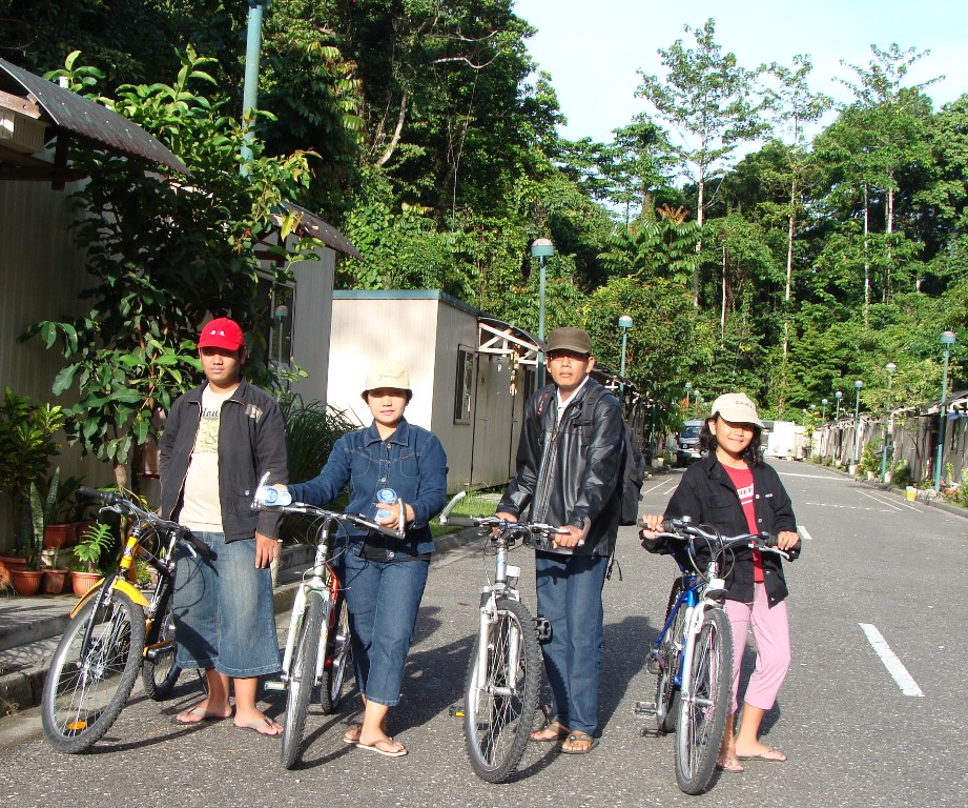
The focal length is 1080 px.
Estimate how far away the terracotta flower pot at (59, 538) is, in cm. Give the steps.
Endpoints: (43, 538), (76, 538)
Real size ≈ 23.0 cm
Apparent size = 76 − 43 = 33 px
Depth = focal length × real size ÷ apparent size = 1080 × 23.0 ÷ 33 = 752.7 cm
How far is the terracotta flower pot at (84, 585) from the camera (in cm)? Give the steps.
Endpoints: (70, 576), (103, 576)
Real size ≈ 22.3 cm
Apparent size = 103 − 70 = 33 px
Depth = focal length × real size ÷ apparent size = 1080 × 22.3 ÷ 33 = 729.8 cm
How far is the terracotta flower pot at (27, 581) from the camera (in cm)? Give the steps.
Endpoints: (11, 576), (42, 576)
Real size ≈ 21.1 cm
Apparent size = 42 − 11 = 31 px
Depth = focal length × real size ÷ apparent size = 1080 × 21.1 ÷ 31 = 735.1 cm
